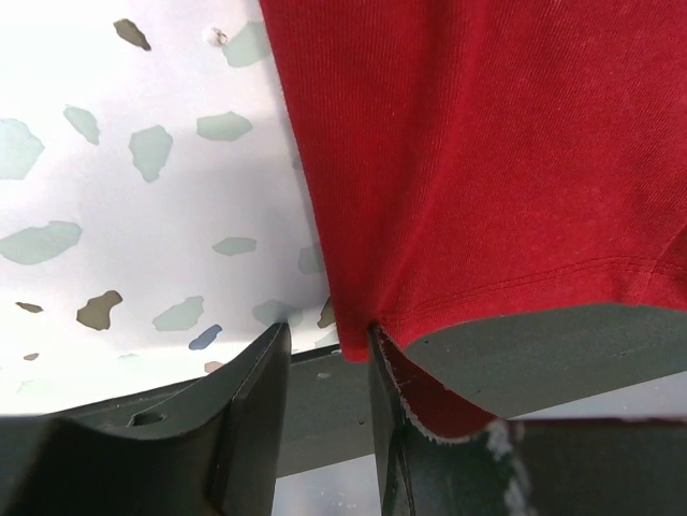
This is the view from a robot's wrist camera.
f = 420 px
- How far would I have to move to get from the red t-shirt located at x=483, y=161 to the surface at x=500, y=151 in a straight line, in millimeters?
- Best guess: 5 mm.
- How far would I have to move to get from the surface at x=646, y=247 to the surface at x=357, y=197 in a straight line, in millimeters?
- Best guess: 108 mm.
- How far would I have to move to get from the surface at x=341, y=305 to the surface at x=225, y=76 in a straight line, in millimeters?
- Best guess: 77 mm.
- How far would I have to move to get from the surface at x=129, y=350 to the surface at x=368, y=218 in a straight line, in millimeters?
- Best guess: 93 mm.
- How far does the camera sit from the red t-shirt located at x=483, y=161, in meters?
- 0.111 m or so.
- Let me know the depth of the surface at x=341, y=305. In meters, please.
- 0.137 m.
